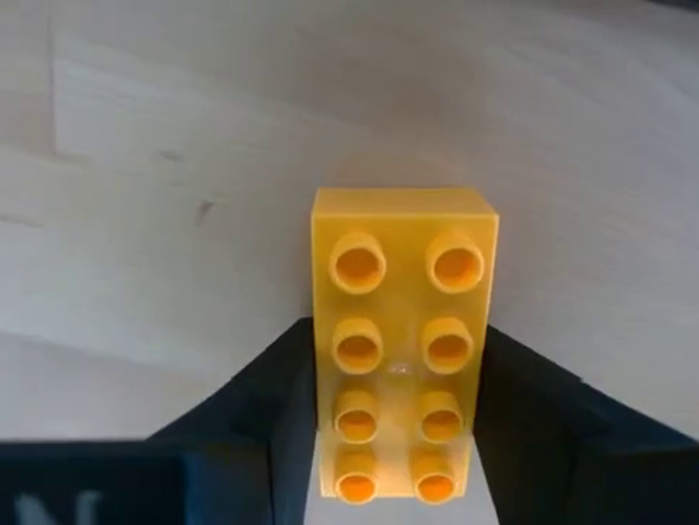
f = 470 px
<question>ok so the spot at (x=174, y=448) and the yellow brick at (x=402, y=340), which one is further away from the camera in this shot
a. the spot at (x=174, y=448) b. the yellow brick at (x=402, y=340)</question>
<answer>b</answer>
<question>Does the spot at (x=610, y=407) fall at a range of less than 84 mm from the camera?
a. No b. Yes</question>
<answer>b</answer>
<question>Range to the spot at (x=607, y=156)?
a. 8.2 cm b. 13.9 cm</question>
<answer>a</answer>
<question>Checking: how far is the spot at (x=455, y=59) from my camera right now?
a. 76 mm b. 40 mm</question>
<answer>a</answer>
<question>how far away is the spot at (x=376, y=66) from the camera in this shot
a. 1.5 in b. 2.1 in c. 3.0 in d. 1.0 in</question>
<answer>c</answer>
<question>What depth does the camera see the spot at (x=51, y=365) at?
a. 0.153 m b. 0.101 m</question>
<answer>b</answer>
